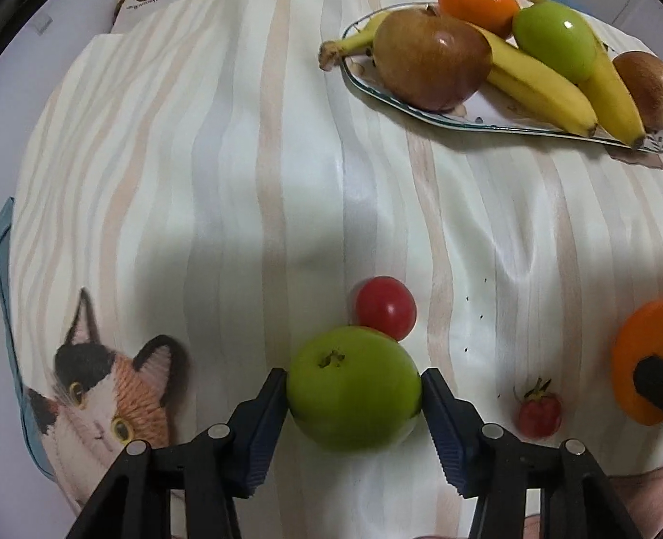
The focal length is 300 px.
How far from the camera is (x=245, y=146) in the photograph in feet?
0.371

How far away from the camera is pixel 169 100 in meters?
0.131

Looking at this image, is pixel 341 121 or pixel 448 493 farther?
pixel 341 121

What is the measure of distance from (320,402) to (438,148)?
0.120 metres

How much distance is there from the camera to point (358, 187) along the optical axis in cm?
12.3

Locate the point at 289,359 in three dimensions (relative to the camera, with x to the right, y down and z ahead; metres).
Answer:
(-0.016, 0.034, 0.108)

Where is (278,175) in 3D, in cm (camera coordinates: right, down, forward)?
(-2.2, -3.8, 11.4)

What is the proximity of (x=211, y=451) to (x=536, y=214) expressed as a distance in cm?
15.9

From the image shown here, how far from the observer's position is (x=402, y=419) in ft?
0.289

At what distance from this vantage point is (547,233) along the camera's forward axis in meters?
0.111

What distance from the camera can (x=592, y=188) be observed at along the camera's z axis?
10.6cm

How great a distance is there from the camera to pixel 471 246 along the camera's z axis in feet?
0.395

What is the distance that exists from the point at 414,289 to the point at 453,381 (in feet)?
0.143

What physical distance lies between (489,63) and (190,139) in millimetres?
143

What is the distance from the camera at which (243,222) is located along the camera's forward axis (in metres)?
0.112

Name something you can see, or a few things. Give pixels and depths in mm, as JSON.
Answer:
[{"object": "plate", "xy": [449, 119], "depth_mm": 116}, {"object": "strawberry", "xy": [539, 413], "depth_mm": 98}, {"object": "striped cloth", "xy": [256, 187], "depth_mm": 112}, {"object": "green apple", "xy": [354, 387], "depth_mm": 88}, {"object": "red tomato", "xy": [386, 307], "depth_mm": 108}]
